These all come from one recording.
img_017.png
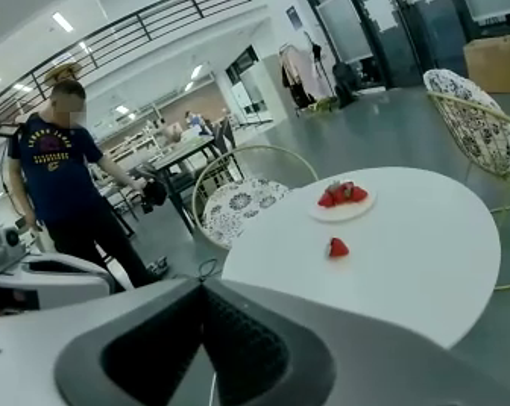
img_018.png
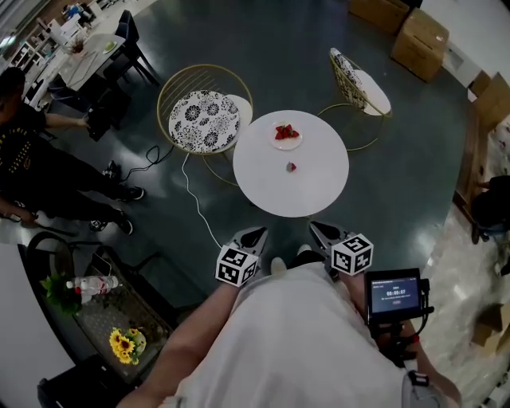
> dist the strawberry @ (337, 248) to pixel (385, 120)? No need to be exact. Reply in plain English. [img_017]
Looks like 3.0 meters.
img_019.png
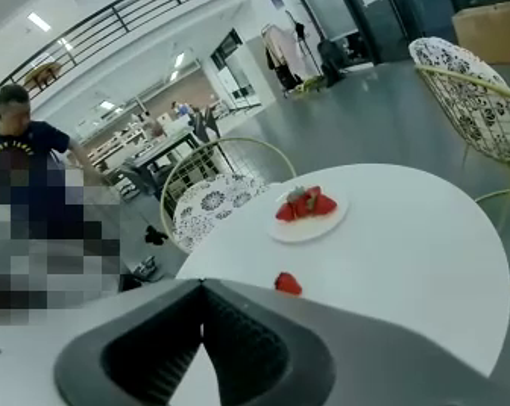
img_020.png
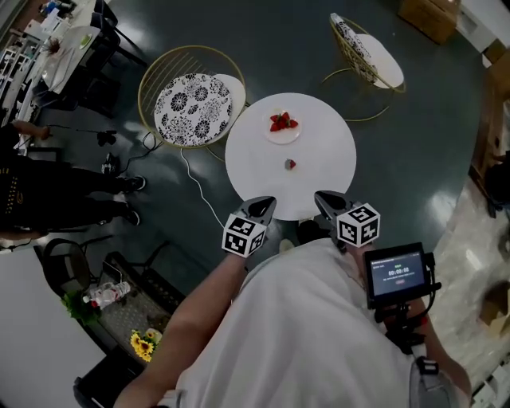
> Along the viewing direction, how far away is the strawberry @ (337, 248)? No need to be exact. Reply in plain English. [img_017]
About 0.4 meters from the camera.
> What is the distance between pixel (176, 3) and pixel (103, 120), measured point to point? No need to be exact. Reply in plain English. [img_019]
I'd say 2.9 meters.
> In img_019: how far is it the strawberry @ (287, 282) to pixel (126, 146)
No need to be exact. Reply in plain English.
Close to 4.6 meters.
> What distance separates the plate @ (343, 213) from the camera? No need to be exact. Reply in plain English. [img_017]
Close to 0.5 meters.
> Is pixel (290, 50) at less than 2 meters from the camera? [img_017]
No
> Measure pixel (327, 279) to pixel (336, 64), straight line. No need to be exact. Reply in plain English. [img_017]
It comes to 4.7 meters.
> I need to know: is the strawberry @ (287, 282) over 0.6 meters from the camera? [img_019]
No
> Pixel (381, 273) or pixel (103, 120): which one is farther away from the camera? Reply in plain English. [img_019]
Probably pixel (103, 120).
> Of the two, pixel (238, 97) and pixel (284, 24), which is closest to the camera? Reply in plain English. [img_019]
Going with pixel (284, 24).
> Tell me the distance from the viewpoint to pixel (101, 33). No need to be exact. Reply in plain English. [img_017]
Close to 3.2 meters.
